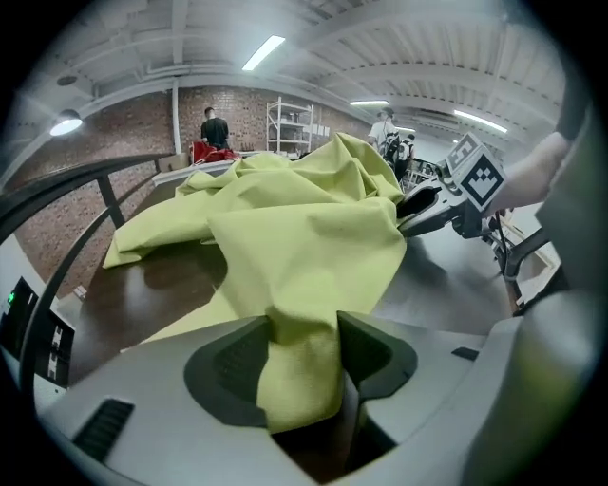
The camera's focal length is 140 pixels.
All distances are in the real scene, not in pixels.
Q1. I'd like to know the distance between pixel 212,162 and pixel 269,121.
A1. approximately 2.99 m

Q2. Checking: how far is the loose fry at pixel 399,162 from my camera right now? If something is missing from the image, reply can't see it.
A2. can't see it

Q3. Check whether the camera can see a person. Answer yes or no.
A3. yes

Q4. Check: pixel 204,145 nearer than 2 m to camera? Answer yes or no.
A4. yes

